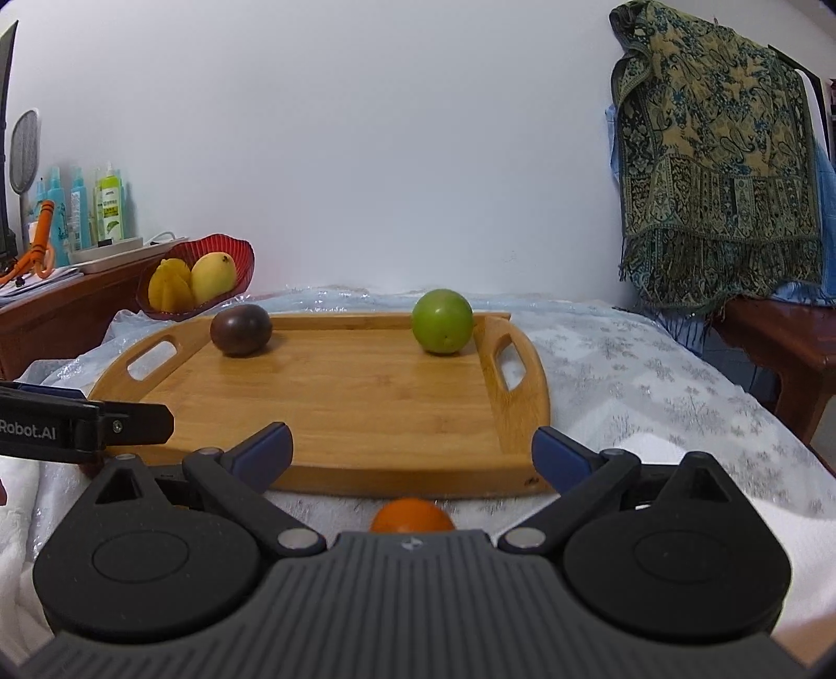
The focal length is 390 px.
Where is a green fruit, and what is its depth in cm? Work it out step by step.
Pixel: (442, 314)
Edge pixels: (442, 289), (442, 353)
Apparent span = 353 - 289 = 64 px
Physical span ~ 5.8 cm
Depth = focal length * physical span / apparent span = 390 * 5.8 / 64 = 35.3 cm
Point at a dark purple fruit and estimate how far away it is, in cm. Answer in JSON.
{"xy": [239, 331], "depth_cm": 34.9}
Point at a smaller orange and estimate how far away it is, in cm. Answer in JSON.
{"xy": [410, 515], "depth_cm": 15.5}
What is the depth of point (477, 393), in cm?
29.3
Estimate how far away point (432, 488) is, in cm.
19.5
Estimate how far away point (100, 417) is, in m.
0.11
